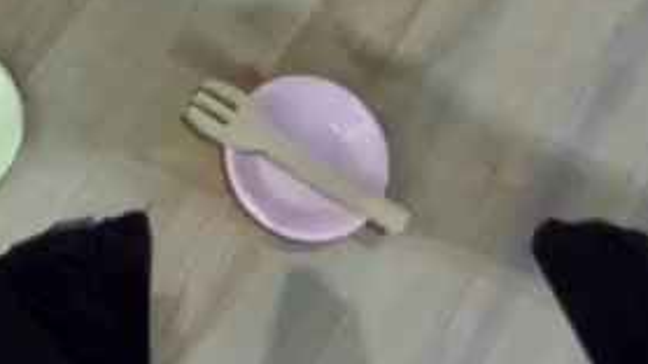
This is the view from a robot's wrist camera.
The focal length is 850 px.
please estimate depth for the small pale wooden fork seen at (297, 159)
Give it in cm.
39.0cm
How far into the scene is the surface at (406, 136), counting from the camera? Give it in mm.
434mm
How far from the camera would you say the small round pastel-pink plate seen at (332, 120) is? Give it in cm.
41.2cm
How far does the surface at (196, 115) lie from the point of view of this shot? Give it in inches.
14.9in
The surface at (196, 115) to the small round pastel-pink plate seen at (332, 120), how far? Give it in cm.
6.8cm
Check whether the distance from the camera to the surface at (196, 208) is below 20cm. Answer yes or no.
no
